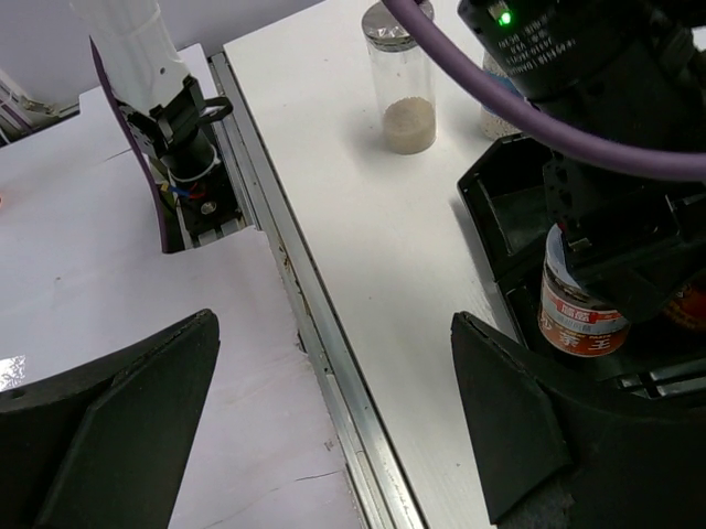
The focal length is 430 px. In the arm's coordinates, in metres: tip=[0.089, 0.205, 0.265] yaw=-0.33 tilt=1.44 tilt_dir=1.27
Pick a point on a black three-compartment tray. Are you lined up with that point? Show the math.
Black three-compartment tray: pixel (660, 371)
Going straight down, the gripper lands at: (402, 445)
Offset right in the picture ≈ 0.178 m
Offset up in the picture ≈ 0.027 m
Picture right, in the arm's axes = (cos(yaw), sin(yaw)) = (cos(-0.33), sin(-0.33)) = (0.946, -0.324)
Picture up, in the arm's axes = (-sin(yaw), cos(yaw)) = (0.324, 0.946)
Move = offset right · picture right + offset up · picture up = 0.178 · (0.946, -0.324) + 0.027 · (0.324, 0.946) = (0.177, -0.032) m
Target = tip + move = (0.089, 0.205) + (0.177, -0.032) = (0.266, 0.173) m
Length of the move = √(0.177² + (-0.032)²) = 0.180 m
Lined up (within 0.02 m)? 0.180 ≥ 0.02, so no
